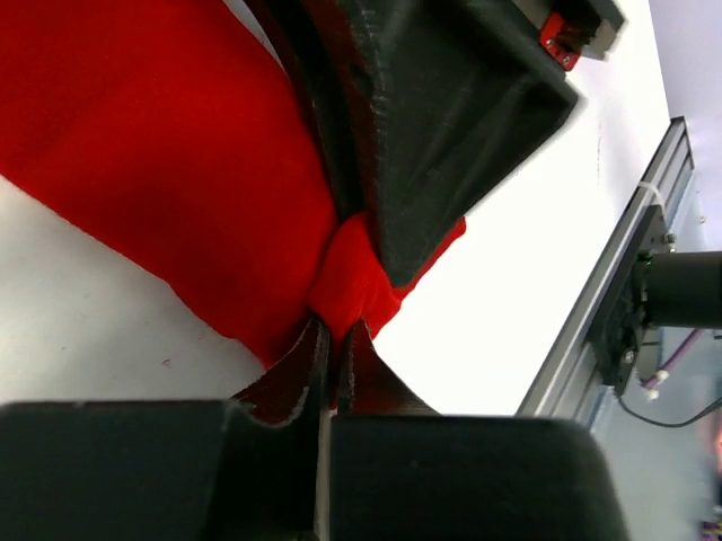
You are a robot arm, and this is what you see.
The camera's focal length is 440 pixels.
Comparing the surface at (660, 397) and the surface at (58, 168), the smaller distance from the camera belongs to the surface at (58, 168).
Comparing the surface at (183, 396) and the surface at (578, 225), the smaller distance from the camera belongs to the surface at (183, 396).
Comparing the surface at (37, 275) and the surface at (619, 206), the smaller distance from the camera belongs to the surface at (37, 275).
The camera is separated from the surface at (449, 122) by 11.8 cm.
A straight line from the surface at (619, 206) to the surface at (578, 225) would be 9.5 cm long.
